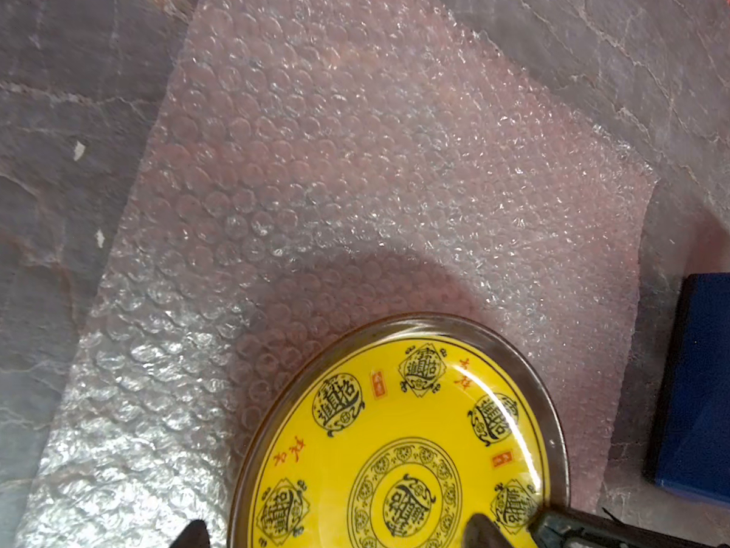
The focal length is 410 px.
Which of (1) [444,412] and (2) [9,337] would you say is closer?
(2) [9,337]

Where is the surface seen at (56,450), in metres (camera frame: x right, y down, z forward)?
(-0.107, 0.057, 0.130)

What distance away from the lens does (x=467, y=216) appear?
0.228 meters

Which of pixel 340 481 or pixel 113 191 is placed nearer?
pixel 113 191

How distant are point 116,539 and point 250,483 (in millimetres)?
53

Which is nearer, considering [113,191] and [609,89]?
[113,191]

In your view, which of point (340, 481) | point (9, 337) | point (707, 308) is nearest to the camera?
point (9, 337)

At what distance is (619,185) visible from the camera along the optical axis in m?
0.295

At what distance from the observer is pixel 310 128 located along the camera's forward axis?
0.612 ft

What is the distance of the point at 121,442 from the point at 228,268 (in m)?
0.072

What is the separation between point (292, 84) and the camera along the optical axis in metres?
0.183

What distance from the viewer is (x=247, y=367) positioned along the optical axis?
165 millimetres

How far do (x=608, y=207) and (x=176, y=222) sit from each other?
271 millimetres

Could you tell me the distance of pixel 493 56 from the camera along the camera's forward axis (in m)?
0.244

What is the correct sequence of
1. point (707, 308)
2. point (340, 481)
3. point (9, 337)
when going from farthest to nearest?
point (707, 308)
point (340, 481)
point (9, 337)

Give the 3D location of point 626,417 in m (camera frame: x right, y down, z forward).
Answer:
(0.182, 0.095, 0.292)

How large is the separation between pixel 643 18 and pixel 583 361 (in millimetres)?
239

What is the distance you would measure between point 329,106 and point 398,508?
0.570ft

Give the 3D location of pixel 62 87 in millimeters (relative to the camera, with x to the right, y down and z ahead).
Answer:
(-106, -60, 140)

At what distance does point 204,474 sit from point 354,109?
16.4 centimetres

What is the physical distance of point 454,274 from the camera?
8.75 inches

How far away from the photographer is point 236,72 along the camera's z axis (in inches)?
6.70

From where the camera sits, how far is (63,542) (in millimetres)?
129
